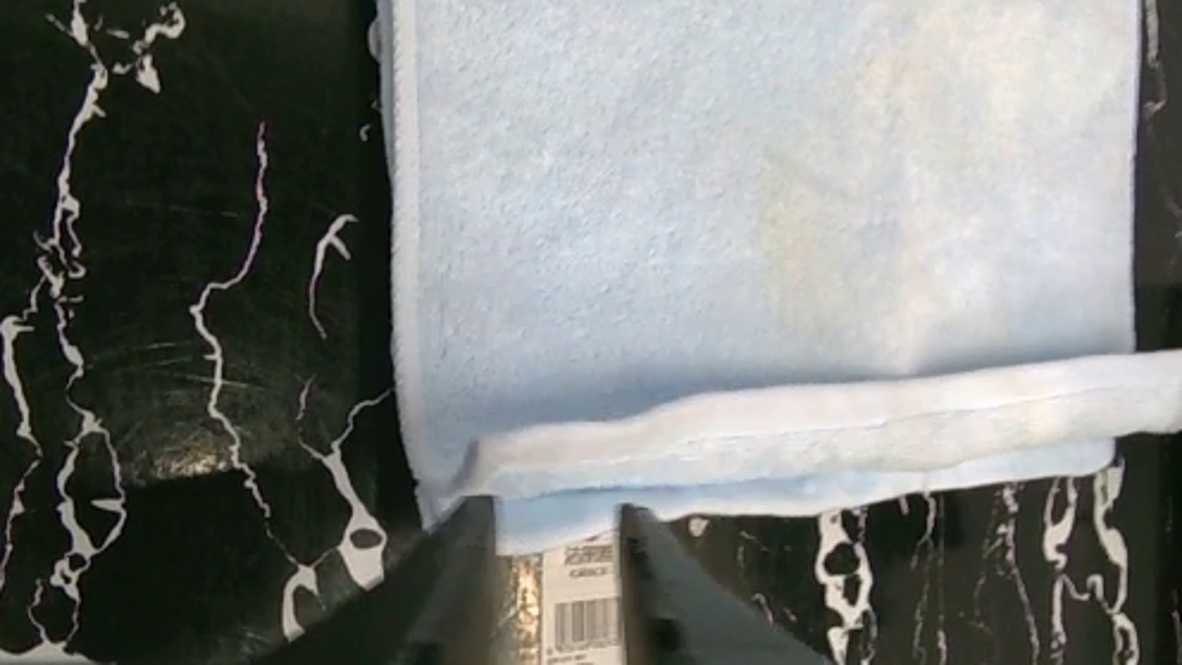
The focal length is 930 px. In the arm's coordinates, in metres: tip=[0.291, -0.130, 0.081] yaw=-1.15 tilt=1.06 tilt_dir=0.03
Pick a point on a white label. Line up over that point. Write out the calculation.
White label: pixel (582, 623)
Spot straight below the gripper: (381, 515)
Error right in the picture: about 0.055 m
Error up in the picture: about -0.028 m
Picture right, in the arm's axes = (cos(yaw), sin(yaw)) = (cos(-1.15), sin(-1.15)) = (0.408, -0.913)
Picture up, in the arm's axes = (-sin(yaw), cos(yaw)) = (0.913, 0.408)
Move = error right * picture right + error up * picture up = 0.055 * (0.408, -0.913) + (-0.028) * (0.913, 0.408) = (-0.003, -0.062) m
Target = tip + move = (0.291, -0.130) + (-0.003, -0.062) = (0.288, -0.192) m
Distance to move = sqrt((-0.003)^2 + (-0.062)^2) = 0.062 m
Lined up already (within 0.02 m)? 0.062 >= 0.02, so no
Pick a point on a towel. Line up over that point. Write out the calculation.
Towel: pixel (763, 110)
Spot straight below the gripper: (381, 515)
Error right in the picture: about 0.112 m
Error up in the picture: about 0.116 m
Picture right, in the arm's axes = (cos(yaw), sin(yaw)) = (cos(-1.15), sin(-1.15)) = (0.408, -0.913)
Picture up, in the arm's axes = (-sin(yaw), cos(yaw)) = (0.913, 0.408)
Move = error right * picture right + error up * picture up = 0.112 * (0.408, -0.913) + 0.116 * (0.913, 0.408) = (0.152, -0.055) m
Target = tip + move = (0.291, -0.130) + (0.152, -0.055) = (0.443, -0.185) m
Distance to move = sqrt(0.152^2 + (-0.055)^2) = 0.162 m
Lined up already (within 0.02 m)? 0.162 >= 0.02, so no
